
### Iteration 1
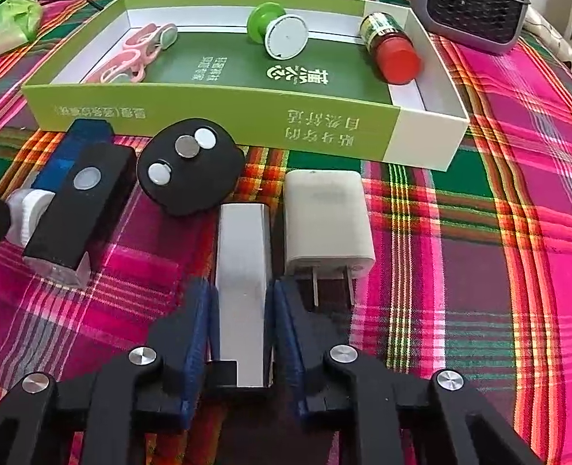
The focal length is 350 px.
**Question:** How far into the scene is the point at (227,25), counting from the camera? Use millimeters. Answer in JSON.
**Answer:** {"estimate_mm": 248}

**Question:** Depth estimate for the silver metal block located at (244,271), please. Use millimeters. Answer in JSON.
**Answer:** {"estimate_mm": 125}

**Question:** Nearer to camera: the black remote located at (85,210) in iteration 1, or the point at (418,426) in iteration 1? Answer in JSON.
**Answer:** {"estimate": "point at (418,426) in iteration 1"}

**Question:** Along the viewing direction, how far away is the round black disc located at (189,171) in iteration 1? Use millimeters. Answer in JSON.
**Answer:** {"estimate_mm": 143}


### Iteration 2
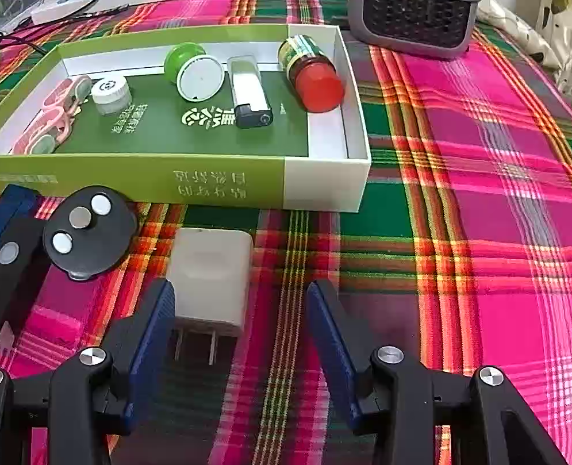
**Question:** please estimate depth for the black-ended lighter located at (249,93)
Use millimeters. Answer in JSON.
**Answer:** {"estimate_mm": 212}

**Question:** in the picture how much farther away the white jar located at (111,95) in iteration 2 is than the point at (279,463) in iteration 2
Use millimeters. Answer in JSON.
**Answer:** {"estimate_mm": 95}


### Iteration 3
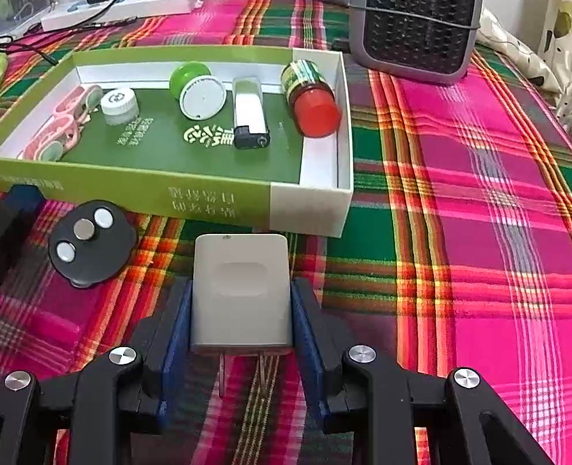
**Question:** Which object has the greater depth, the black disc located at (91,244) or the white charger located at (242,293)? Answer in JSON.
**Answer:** {"estimate": "black disc"}

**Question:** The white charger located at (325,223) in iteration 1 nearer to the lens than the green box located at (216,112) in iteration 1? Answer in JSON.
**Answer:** {"estimate": true}

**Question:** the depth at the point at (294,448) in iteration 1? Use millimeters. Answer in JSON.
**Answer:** {"estimate_mm": 101}

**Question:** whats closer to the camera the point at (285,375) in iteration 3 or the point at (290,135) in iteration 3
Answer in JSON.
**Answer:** {"estimate": "point at (285,375) in iteration 3"}

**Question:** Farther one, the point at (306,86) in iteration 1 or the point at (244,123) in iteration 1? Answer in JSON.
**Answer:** {"estimate": "point at (306,86) in iteration 1"}

